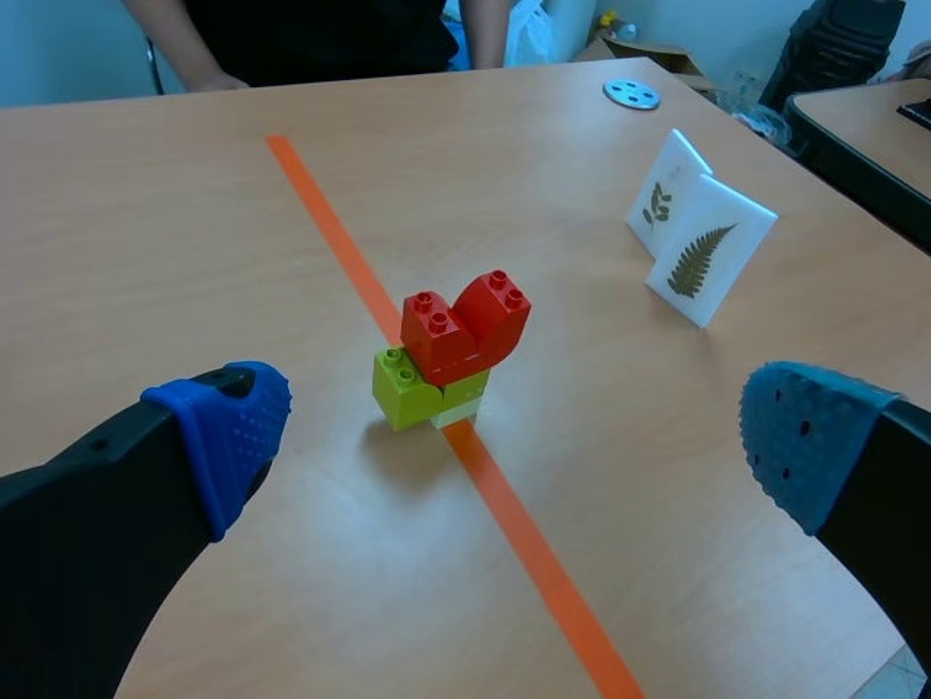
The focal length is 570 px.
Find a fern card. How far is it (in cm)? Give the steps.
Position in the image: (722, 226)
Endpoints: (669, 302), (740, 194)
Size in pixels = √((740 − 669)² + (302 − 194)²) = 129 px
True size ≈ 10.4 cm
Distance from the camera = focal length × true size ÷ size in pixels = 570 × 10.4 ÷ 129 = 46.0 cm
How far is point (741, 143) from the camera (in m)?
0.700
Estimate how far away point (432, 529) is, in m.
0.323
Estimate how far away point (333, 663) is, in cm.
27.2
